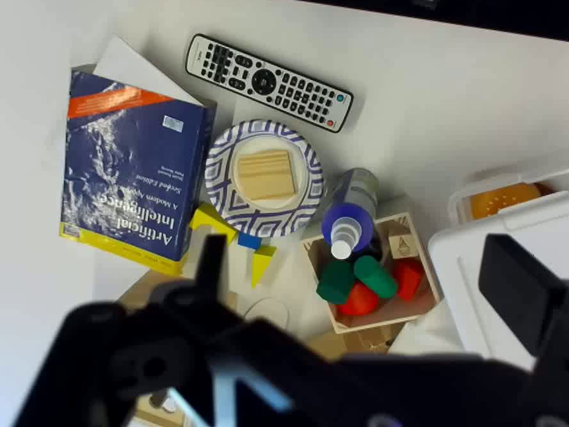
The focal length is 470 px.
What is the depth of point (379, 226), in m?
0.568
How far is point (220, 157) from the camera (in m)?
0.589
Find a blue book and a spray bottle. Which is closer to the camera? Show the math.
Blue book: at (127, 164), depth ≈ 60.5 cm
Spray bottle: at (353, 210), depth ≈ 45.7 cm
Comparison: 45.7 < 60.5
Answer: spray bottle
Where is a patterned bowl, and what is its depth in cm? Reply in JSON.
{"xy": [309, 181], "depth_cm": 56.8}
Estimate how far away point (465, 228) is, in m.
0.443
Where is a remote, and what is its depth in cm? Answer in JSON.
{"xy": [269, 83], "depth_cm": 55.9}
